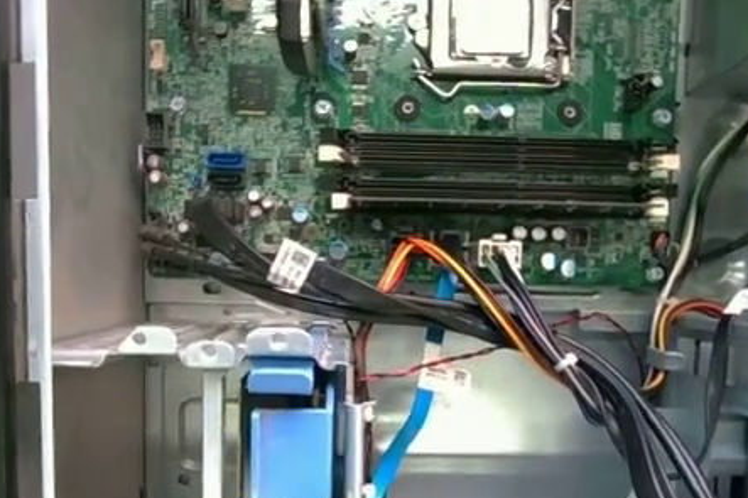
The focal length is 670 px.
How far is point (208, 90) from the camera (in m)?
0.30
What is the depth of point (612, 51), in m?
0.30
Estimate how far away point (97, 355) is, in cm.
17.6
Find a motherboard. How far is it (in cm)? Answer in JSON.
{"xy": [368, 83], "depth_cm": 30.5}
